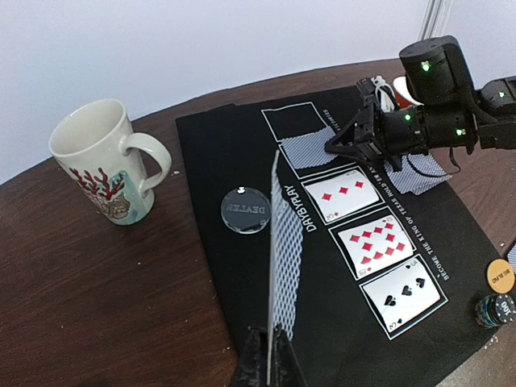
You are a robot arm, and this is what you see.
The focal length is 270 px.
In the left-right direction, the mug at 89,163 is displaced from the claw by 17.0 cm left.
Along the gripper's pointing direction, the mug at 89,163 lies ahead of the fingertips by 14.7 cm.
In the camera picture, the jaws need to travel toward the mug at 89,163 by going up.
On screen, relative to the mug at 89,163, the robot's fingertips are lower.
